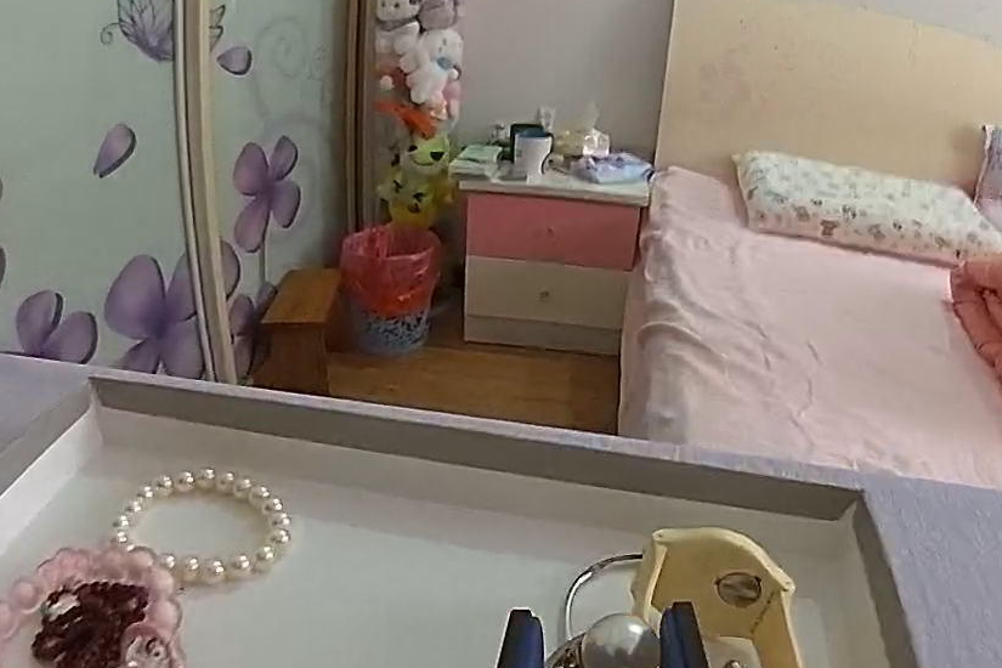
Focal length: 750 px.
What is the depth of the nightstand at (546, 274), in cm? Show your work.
Actual size ≈ 46.1 cm
Opposite edges: (540, 348), (555, 173)
Size in the image = sqrt((555 - 540)^2 + (348 - 173)^2) = 176 px
Distance = focal length * actual size / size in the image = 750 * 46.1 / 176 = 196.4 cm
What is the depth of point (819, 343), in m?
1.181
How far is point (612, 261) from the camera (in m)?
1.842
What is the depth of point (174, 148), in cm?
117.2
